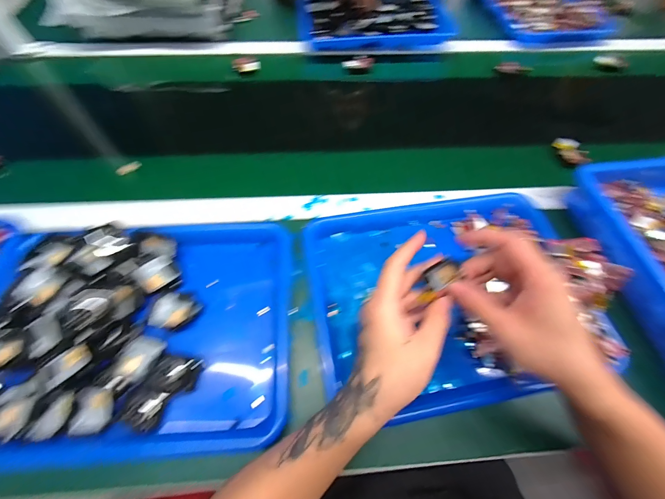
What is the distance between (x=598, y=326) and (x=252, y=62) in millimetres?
703

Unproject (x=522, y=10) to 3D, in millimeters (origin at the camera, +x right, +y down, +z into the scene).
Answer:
(453, -567, 682)

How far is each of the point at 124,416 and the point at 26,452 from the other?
8.1cm

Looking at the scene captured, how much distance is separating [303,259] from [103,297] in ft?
0.731

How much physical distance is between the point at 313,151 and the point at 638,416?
1.002 meters

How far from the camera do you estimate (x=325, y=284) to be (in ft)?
1.167

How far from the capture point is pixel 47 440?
27.3 centimetres

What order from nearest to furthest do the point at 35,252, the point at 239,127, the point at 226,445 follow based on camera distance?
the point at 226,445 < the point at 35,252 < the point at 239,127

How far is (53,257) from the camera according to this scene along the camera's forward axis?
335 mm

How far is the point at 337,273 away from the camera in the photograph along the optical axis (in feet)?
1.212

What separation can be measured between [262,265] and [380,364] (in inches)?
7.77

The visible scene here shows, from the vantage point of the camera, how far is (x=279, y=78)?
643 millimetres

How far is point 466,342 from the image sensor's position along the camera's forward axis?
33.5 cm

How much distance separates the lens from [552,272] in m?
0.227

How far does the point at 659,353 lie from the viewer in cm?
33.4

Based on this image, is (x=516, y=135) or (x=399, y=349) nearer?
(x=399, y=349)

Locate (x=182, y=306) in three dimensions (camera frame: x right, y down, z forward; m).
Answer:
(-0.175, 0.066, 0.333)

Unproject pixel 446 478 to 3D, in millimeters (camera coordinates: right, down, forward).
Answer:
(144, 289, 362)

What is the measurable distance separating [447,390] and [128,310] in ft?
1.216

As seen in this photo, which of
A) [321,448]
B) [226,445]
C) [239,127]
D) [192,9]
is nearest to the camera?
[321,448]

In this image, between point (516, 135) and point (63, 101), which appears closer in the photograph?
point (63, 101)

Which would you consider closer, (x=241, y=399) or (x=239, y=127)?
(x=241, y=399)

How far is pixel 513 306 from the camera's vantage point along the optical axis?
0.776 feet
